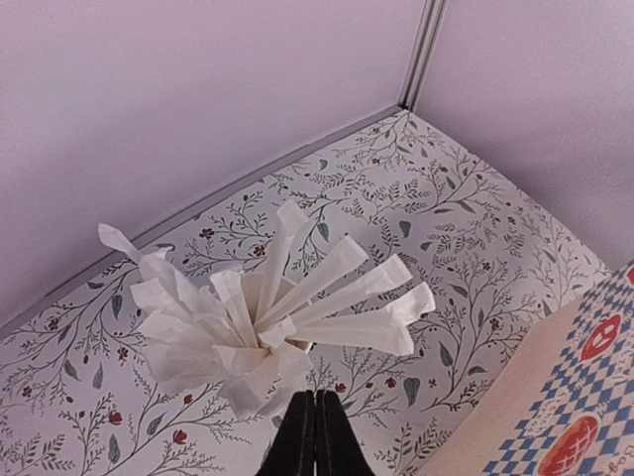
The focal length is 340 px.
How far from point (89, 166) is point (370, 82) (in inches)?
19.56

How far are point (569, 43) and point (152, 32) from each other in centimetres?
61.6

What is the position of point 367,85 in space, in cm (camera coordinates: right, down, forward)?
(9.9, -27.5, 58.5)

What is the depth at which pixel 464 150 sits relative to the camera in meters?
0.609

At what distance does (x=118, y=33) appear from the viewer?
0.794ft

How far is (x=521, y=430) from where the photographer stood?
0.203 m

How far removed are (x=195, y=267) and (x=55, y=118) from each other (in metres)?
0.237

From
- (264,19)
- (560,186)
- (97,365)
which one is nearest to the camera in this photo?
(97,365)

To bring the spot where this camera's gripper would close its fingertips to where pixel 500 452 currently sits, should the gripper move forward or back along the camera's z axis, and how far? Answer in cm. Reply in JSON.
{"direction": "forward", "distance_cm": 10.4}

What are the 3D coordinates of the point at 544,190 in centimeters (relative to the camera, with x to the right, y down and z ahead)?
(46.5, -8.5, 57.0)

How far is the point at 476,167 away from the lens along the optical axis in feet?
1.902

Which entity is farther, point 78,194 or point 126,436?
point 78,194

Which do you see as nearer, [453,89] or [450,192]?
[450,192]

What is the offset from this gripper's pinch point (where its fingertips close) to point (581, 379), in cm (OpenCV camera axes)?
(21.0, 6.3, 9.7)

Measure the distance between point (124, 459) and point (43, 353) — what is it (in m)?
0.164

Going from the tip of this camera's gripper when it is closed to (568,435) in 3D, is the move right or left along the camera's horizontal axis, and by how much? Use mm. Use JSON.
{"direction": "right", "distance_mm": 168}

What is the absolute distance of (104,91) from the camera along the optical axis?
0.891 ft

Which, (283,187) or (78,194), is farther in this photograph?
(283,187)

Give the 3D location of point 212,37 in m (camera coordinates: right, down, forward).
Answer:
(-0.112, -0.216, 0.319)

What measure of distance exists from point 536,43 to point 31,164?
0.749 m

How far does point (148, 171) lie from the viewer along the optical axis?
37.6cm

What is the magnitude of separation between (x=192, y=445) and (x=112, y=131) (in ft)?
1.095

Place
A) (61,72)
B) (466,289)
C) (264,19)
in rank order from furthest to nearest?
1. (466,289)
2. (264,19)
3. (61,72)

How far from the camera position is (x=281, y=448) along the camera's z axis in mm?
63

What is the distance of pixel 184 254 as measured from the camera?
40.5cm

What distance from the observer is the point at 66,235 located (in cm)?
33.5

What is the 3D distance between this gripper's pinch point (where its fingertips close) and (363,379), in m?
0.267
